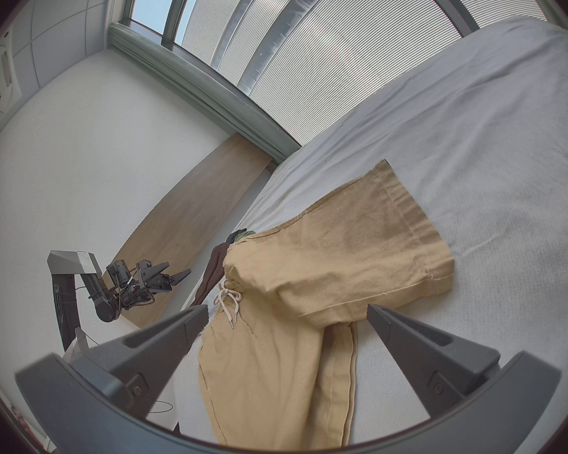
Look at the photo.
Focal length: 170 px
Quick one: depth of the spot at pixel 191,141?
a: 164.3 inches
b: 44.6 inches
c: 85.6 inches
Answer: b: 44.6 inches
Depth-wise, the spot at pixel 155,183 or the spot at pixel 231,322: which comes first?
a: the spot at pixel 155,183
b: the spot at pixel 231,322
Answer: b: the spot at pixel 231,322
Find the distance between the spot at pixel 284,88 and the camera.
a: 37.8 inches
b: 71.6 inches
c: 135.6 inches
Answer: a: 37.8 inches
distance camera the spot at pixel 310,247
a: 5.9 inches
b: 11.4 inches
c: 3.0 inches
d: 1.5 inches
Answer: b: 11.4 inches
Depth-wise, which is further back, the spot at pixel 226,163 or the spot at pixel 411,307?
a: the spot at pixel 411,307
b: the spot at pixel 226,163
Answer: b: the spot at pixel 226,163
